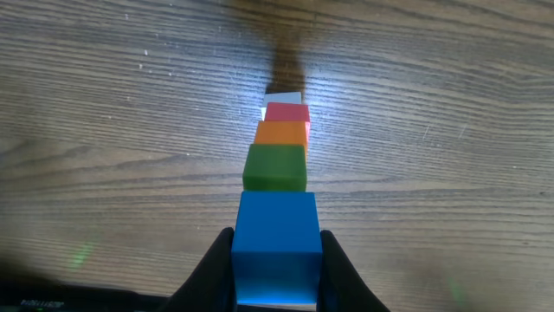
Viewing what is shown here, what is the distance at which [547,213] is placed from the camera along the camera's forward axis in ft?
0.812

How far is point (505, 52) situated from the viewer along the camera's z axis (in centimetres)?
18.2

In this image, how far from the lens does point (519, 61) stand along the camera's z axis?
18.5 centimetres

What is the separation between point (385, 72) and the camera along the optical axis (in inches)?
7.53

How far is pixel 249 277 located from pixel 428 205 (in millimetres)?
228

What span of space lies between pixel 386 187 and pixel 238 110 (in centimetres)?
13.9

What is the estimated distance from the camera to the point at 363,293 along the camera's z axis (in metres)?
0.063

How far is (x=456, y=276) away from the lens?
297 millimetres

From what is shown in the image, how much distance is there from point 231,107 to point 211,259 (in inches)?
6.00

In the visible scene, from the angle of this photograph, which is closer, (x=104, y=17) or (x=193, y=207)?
(x=104, y=17)

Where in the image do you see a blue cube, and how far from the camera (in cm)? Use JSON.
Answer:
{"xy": [277, 220], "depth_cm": 8.7}

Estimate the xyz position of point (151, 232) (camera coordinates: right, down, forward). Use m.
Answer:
(-0.125, 0.074, 0.284)

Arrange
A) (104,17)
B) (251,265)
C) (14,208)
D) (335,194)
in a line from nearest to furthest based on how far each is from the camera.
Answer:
(251,265), (104,17), (335,194), (14,208)

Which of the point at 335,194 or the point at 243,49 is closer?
the point at 243,49

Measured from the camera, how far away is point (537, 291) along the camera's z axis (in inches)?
11.95

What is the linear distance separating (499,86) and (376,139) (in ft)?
0.286

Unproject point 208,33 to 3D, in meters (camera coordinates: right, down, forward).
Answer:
(-0.044, -0.082, 0.185)

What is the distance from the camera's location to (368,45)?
183 millimetres
